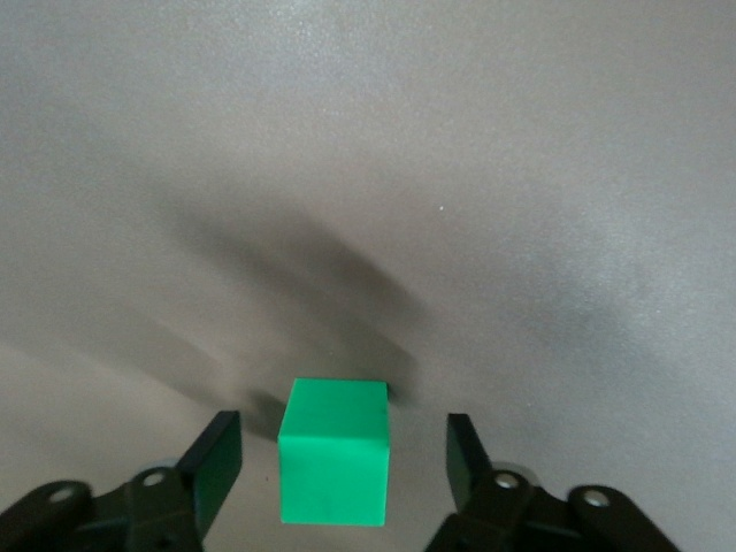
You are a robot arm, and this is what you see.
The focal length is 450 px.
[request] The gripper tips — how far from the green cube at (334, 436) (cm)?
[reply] approx. 4.7cm
